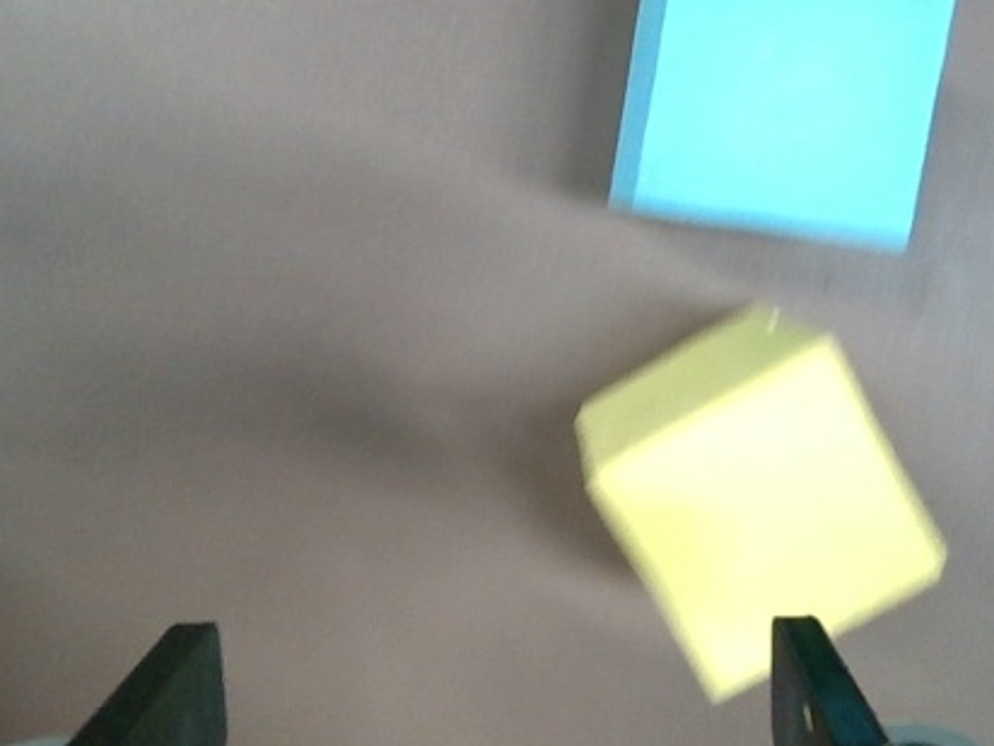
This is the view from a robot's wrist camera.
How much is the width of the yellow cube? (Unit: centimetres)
6.1 centimetres
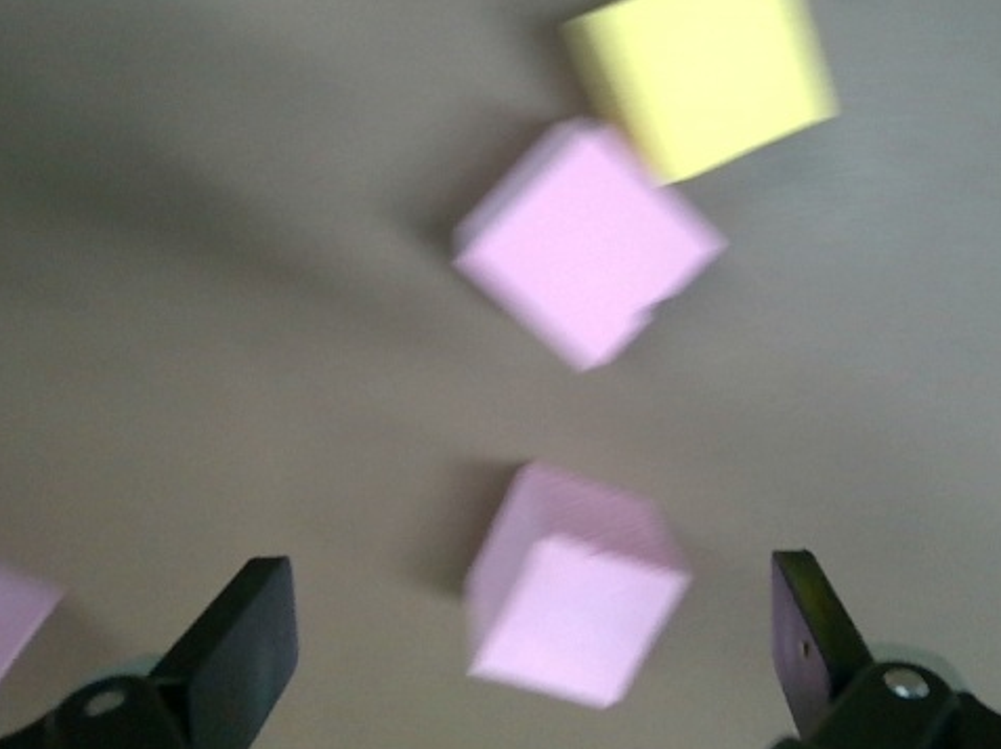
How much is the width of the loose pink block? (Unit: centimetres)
8.2 centimetres
